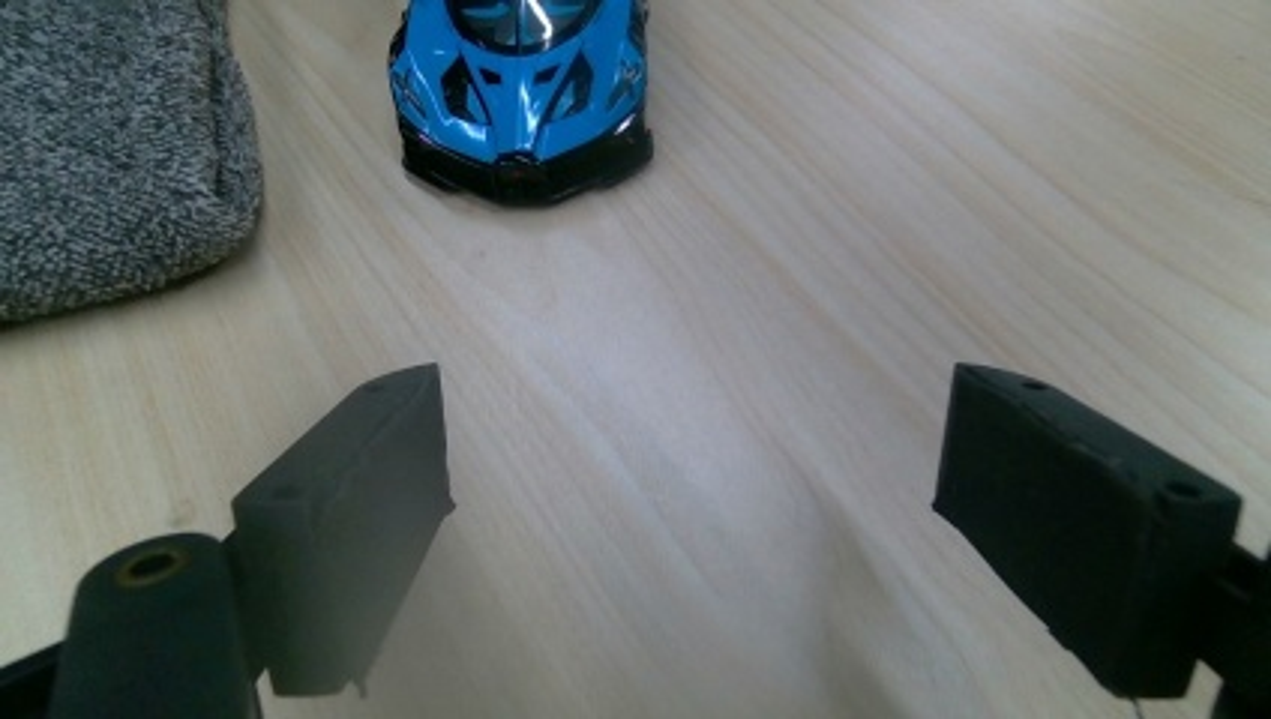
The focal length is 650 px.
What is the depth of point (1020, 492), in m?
0.080
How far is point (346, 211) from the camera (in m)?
0.171
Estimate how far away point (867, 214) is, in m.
0.167
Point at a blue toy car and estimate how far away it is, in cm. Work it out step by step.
Pixel: (517, 76)
Endpoints: (397, 101), (642, 101)
Span in pixels = 642 − 397 = 245 px
Actual span ≈ 6.2 cm
Depth = focal length × actual span ÷ span in pixels = 650 × 6.2 ÷ 245 = 16.4 cm
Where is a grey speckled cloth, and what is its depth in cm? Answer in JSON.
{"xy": [130, 160], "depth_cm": 15.0}
